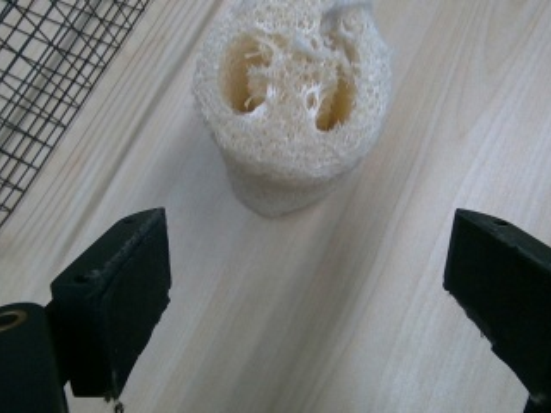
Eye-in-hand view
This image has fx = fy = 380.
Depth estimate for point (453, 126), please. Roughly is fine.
19 cm.

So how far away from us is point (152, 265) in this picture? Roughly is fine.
9 cm.

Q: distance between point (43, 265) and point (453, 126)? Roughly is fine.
22 cm.

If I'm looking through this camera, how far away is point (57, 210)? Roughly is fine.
19 cm.

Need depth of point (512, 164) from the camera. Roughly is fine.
18 cm.

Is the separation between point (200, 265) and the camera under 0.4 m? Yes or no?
Yes.

